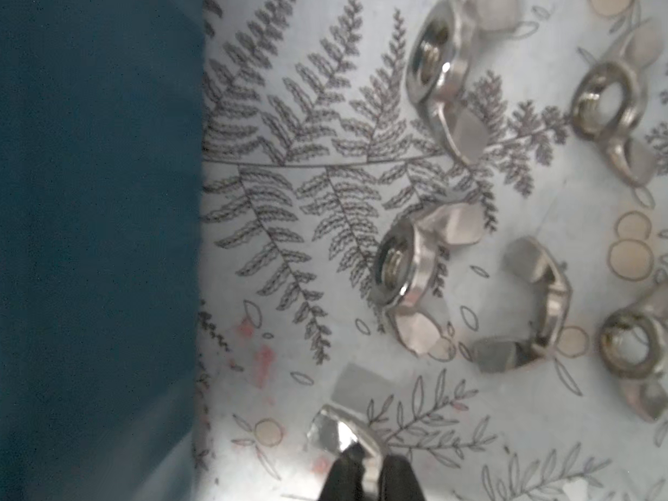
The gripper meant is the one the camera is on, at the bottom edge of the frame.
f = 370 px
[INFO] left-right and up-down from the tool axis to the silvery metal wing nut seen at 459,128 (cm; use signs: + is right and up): [2.0, 7.7]
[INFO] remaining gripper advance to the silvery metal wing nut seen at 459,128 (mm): 27
